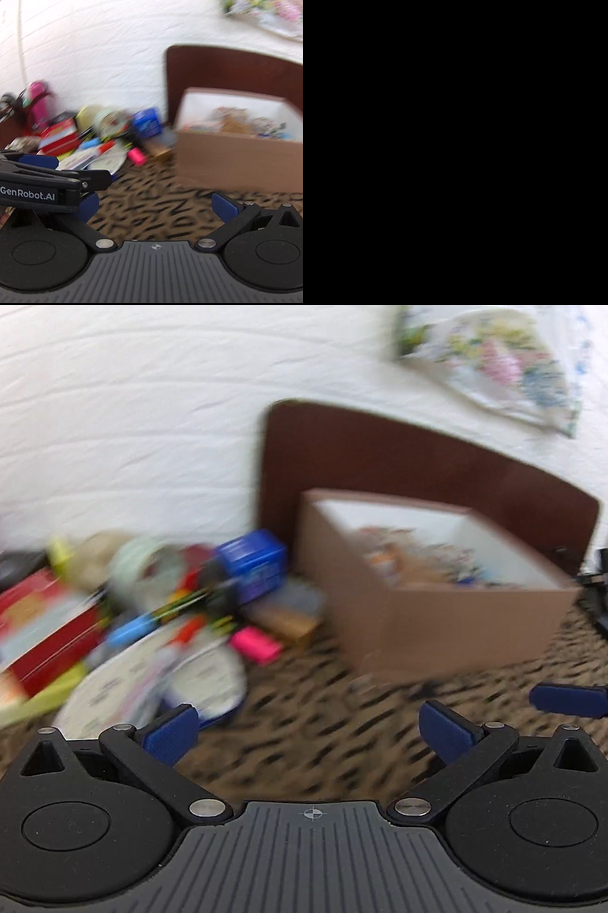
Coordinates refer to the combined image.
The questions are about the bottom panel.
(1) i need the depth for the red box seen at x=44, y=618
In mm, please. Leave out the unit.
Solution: 250
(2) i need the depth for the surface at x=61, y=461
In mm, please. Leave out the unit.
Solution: 371
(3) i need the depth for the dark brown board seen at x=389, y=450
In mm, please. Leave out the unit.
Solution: 479
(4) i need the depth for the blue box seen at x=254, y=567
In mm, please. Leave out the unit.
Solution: 364
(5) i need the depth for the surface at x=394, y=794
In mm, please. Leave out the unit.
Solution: 237
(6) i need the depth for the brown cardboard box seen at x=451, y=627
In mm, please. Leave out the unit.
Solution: 308
